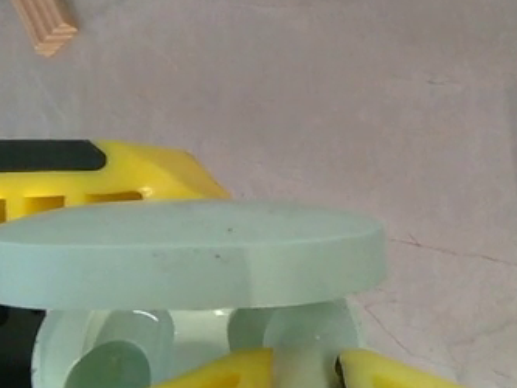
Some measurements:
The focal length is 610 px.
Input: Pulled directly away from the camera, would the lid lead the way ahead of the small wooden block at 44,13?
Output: No
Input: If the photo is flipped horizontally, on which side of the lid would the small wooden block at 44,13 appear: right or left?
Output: Right
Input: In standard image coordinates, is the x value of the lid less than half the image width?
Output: Yes
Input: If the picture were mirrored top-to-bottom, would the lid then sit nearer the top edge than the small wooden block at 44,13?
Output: Yes
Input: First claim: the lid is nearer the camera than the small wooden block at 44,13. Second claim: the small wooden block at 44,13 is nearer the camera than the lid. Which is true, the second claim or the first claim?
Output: The first claim
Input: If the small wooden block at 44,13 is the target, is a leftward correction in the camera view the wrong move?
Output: No
